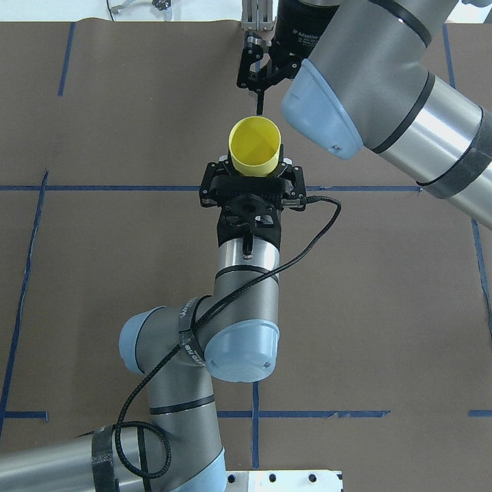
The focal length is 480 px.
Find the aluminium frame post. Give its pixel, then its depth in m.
(257, 15), 0.992 m
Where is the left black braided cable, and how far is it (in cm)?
(128, 393), 76.4 cm
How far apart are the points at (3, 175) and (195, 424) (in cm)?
64.9
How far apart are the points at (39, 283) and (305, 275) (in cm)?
46.0
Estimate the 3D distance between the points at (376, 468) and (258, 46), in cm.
62.2
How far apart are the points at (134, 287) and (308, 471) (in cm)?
41.0
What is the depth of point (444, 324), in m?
0.813
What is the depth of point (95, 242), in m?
0.856
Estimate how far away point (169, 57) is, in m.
1.007
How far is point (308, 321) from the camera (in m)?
0.809
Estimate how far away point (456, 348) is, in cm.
79.6
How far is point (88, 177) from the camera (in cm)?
90.1
